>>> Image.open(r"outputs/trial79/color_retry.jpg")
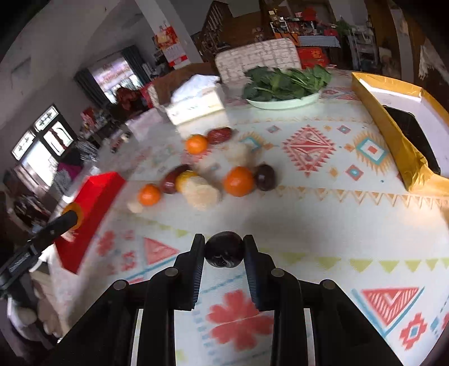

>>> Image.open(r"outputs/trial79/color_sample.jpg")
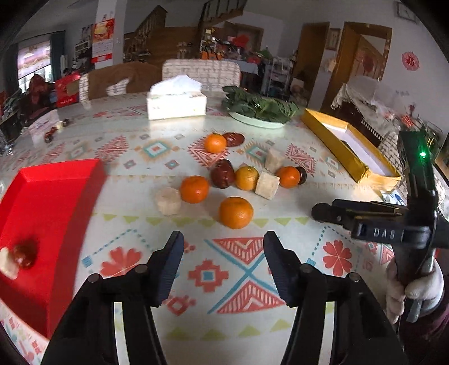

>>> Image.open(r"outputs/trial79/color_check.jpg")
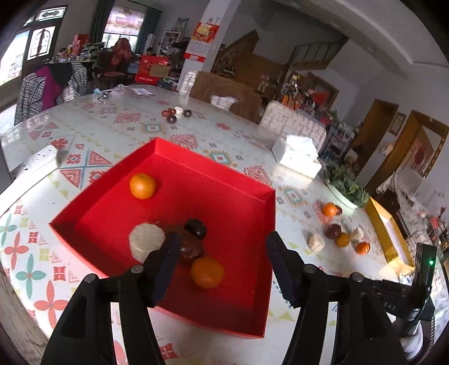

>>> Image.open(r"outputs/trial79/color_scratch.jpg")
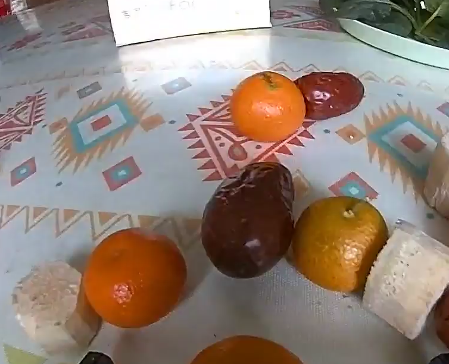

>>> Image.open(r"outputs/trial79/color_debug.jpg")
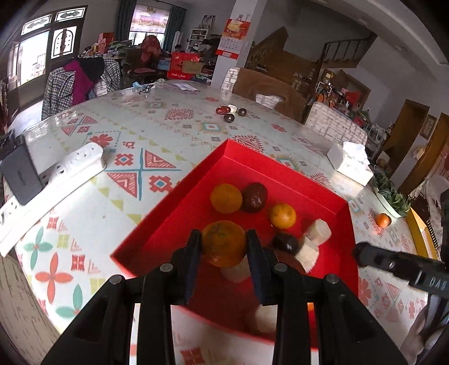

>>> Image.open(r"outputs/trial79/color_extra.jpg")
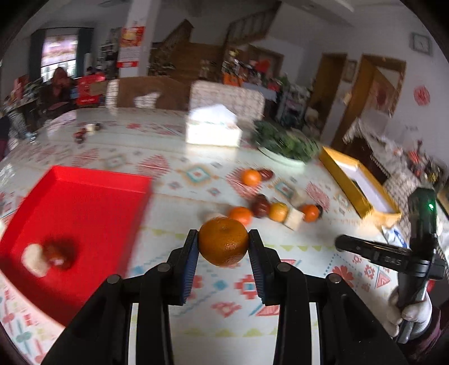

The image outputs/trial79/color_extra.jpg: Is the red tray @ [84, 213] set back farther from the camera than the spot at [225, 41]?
No
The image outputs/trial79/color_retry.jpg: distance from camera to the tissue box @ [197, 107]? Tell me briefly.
I'd say 37.6 cm.
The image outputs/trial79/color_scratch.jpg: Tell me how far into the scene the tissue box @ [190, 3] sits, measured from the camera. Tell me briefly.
I'd say 29.1 cm.
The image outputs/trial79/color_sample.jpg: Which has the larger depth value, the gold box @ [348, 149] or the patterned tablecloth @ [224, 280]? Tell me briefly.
The gold box.
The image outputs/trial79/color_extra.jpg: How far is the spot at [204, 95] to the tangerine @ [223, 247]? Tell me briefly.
About 90.9 cm.
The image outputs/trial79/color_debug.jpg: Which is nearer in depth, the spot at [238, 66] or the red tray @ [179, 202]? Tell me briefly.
Should be the red tray @ [179, 202].
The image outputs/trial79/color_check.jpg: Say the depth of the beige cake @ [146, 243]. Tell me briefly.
Approximately 14.6 cm.
